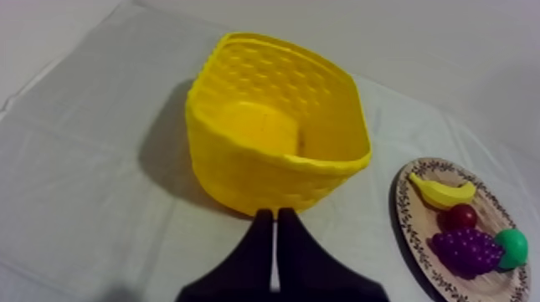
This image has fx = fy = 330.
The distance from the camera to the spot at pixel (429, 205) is 467 mm.
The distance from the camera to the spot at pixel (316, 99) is 482 mm.
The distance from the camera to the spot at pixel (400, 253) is 388 mm.
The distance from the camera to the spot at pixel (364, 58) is 690 mm.
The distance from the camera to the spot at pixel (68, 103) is 385 mm.
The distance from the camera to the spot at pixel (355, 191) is 444 mm.
